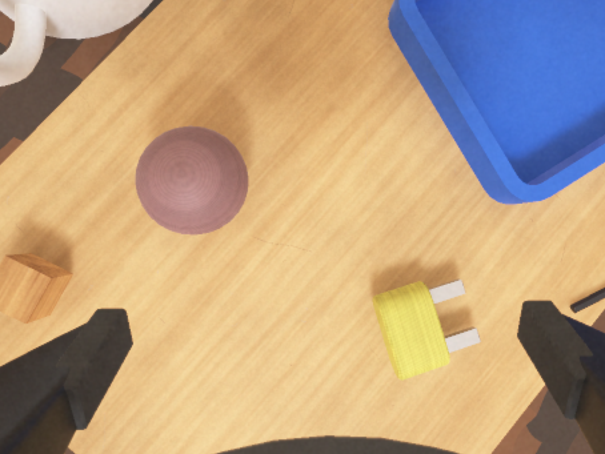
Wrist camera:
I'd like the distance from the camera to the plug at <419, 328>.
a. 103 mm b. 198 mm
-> b
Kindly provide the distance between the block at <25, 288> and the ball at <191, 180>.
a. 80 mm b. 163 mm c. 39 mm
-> a
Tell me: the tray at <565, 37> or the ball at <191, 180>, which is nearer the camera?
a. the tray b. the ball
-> b
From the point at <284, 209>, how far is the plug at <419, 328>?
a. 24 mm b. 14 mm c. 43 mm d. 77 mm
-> d
